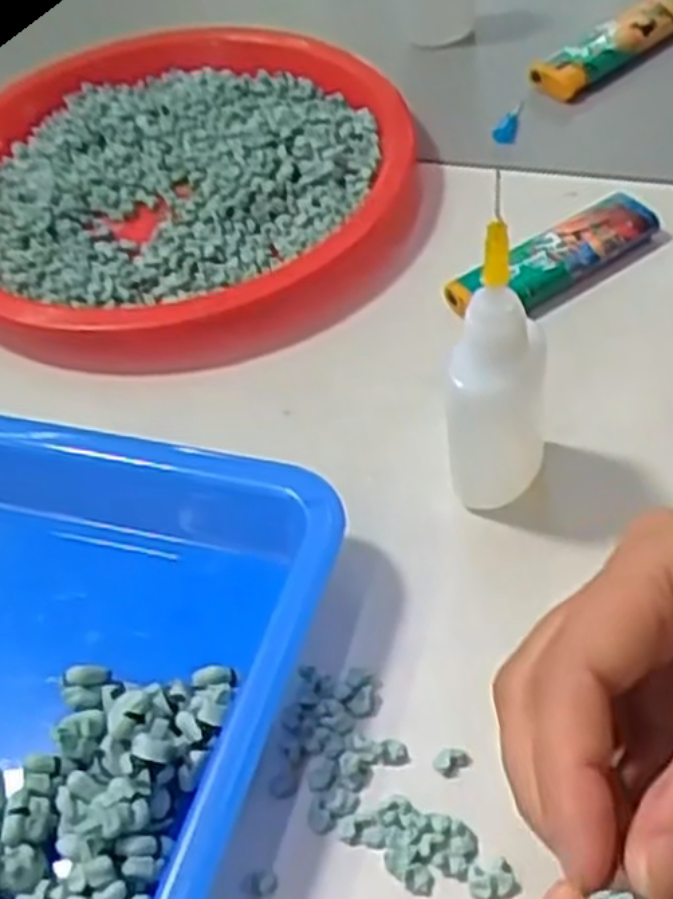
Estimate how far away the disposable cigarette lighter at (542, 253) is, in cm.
36.1
